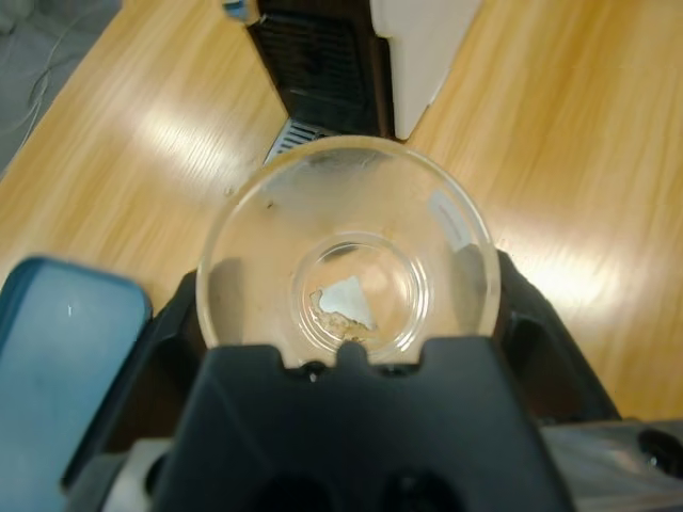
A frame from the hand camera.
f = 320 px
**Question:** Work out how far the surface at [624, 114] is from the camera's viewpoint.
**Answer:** The camera sees the surface at [624, 114] at a depth of 23.5 centimeters.

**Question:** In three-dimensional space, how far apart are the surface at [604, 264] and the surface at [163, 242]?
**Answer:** As the crow flies, the surface at [604, 264] to the surface at [163, 242] is 34.6 centimeters.

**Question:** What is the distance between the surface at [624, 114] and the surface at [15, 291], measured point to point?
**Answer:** In the real scene, the surface at [624, 114] and the surface at [15, 291] are separated by 54.6 centimeters, point to point.

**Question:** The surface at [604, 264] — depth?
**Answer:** The surface at [604, 264] is at a depth of 21.3 centimeters.

